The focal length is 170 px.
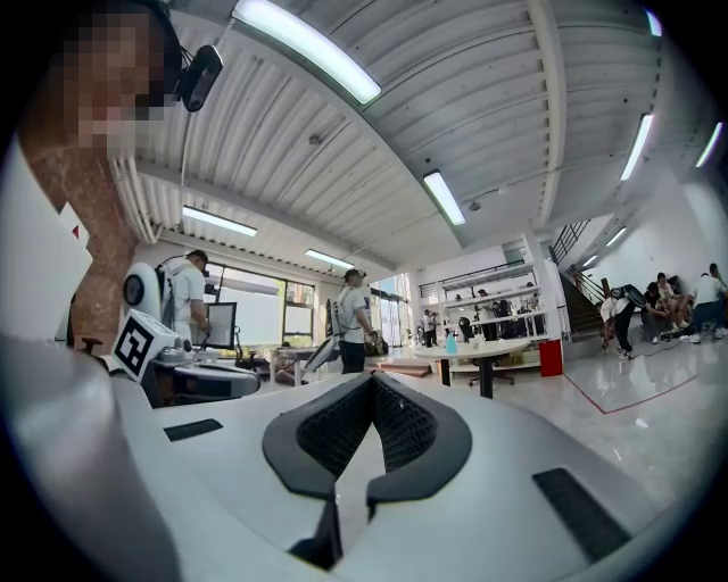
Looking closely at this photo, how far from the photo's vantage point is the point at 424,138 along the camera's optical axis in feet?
4.873

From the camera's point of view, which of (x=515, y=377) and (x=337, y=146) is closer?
(x=337, y=146)

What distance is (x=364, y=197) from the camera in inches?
93.97

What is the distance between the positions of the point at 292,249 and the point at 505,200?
4415 mm

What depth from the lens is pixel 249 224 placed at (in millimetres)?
2693

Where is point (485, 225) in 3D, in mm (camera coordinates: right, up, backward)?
(2354, 1317, -3054)

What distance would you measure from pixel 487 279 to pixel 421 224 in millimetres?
1730

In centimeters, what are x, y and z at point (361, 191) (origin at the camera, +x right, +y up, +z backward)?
(-14.0, 140.6, -227.1)

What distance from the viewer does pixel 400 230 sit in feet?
10.653

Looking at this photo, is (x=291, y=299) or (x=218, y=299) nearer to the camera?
(x=218, y=299)

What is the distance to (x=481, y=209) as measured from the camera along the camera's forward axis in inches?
102.72

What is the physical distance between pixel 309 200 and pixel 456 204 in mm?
2108

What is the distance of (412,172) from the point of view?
6.254 feet

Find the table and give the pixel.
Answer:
(484, 347)

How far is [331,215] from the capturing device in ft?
8.993

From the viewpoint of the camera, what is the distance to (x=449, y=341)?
121.1 cm

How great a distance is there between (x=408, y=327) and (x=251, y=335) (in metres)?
5.482

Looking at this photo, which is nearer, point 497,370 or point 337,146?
point 337,146
